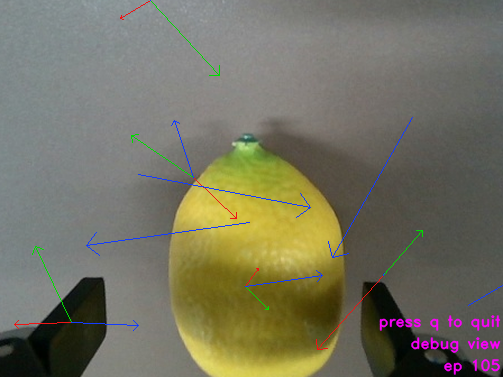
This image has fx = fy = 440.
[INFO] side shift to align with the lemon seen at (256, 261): 0.3 inches right
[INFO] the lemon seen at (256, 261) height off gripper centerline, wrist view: 1.2 inches up
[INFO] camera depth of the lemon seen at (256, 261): 5.0 inches
